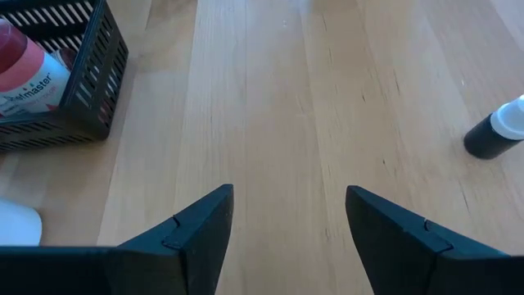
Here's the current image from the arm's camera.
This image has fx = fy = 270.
> If this photo were printed on thin paper and viewed from the back against a light, which side would the white cap seen at (506,119) be on, left or right? Format: JSON
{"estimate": "left"}
> To set a sponge in the same half of the image as the white cap seen at (506,119), should the robot put it in the left or right half? Format: JSON
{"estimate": "right"}
> To centre the black bin seen at (71,24) in view, should the wrist camera pan left or right? Format: JSON
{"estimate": "left"}
